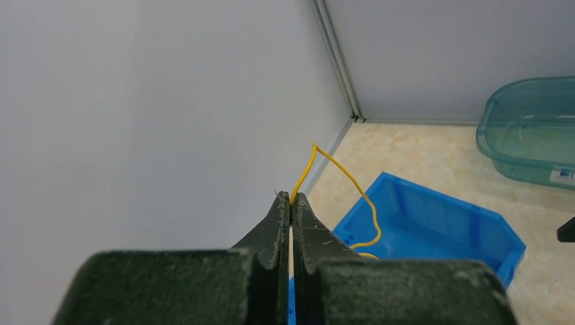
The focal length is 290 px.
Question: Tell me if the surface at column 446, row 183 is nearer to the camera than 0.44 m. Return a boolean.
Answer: False

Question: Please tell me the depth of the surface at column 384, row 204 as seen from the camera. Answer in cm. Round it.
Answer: 58 cm

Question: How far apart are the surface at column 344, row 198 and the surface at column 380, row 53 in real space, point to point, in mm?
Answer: 390 mm

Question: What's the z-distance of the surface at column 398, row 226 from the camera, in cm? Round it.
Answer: 59 cm

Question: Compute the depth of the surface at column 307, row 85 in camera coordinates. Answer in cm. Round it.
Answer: 77 cm

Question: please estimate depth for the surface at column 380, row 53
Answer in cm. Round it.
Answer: 77 cm

